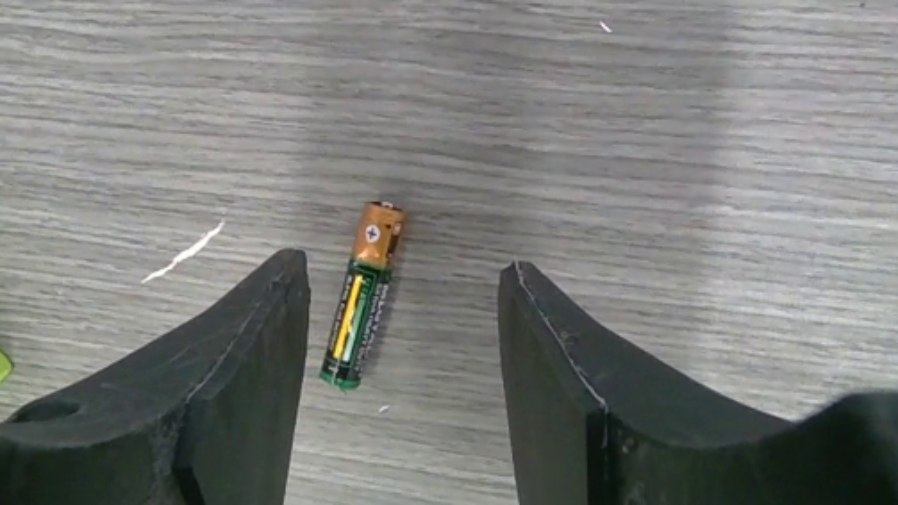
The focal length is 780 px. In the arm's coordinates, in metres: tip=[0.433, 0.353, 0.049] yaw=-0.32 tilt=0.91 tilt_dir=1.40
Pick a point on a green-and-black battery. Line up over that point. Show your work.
Green-and-black battery: pixel (382, 220)
Spot straight below the gripper: (429, 266)
Gap right in the image ≈ -0.009 m
Gap up in the image ≈ 0.011 m
Image right, in the arm's axes = (cos(yaw), sin(yaw)) = (cos(-0.32), sin(-0.32)) = (0.949, -0.315)
Image up, in the arm's axes = (-sin(yaw), cos(yaw)) = (0.315, 0.949)
Move = gap right * image right + gap up * image up = -0.009 * (0.949, -0.315) + 0.011 * (0.315, 0.949) = (-0.005, 0.013) m
Target = tip + move = (0.433, 0.353) + (-0.005, 0.013) = (0.428, 0.366) m
Length of the move = sqrt((-0.005)^2 + 0.013^2) = 0.014 m
Lined up before the move (within 0.02 m)? 0.014 < 0.02, so yes
